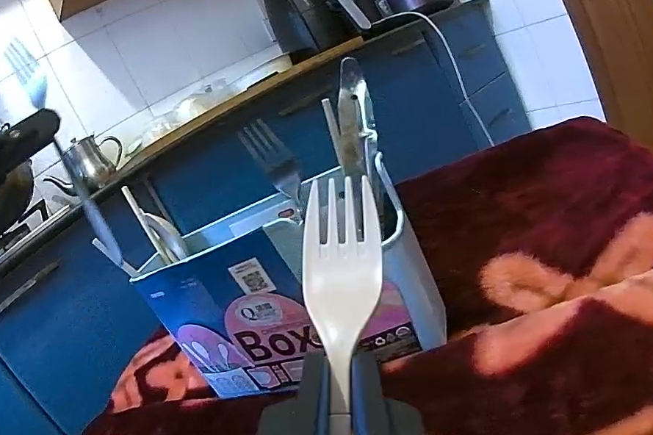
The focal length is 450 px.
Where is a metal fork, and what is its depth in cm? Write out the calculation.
Position in the image: (270, 153)
Edges: (248, 125), (299, 190)
Span in pixels = √((299 - 248)² + (190 - 125)²) = 83 px
True span ≈ 5.7 cm
Distance from the camera = focal length × true span / span in pixels = 450 × 5.7 / 83 = 30.9 cm
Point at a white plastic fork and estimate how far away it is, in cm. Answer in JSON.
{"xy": [340, 270], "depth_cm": 14.0}
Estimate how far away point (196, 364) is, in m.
0.32
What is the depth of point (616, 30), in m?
1.04
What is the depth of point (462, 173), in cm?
49.4
